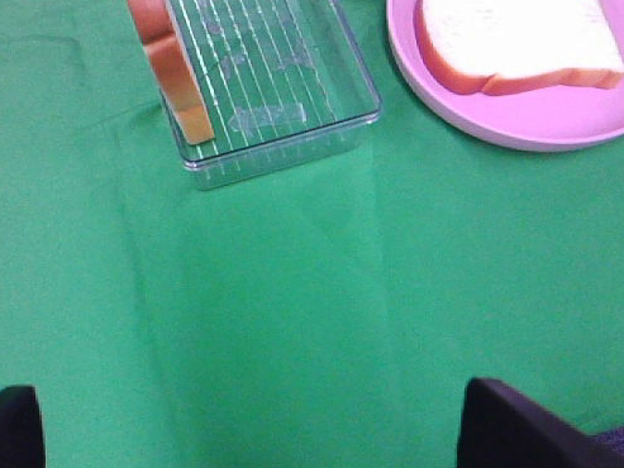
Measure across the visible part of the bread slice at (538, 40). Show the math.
Actual span ≈ 13.5 cm
Edges: (418, 40), (614, 40)
Apparent span = 614 - 418 = 196 px
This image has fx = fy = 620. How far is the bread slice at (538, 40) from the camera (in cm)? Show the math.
Depth = focal length · actual span / apparent span = 620 · 13.5 / 196 = 42.7 cm
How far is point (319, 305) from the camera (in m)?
0.40
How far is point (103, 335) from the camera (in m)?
0.39
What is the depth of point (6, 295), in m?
0.40
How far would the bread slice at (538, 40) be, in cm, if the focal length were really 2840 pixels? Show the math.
Depth = focal length · actual span / apparent span = 2840 · 13.5 / 196 = 195.6 cm
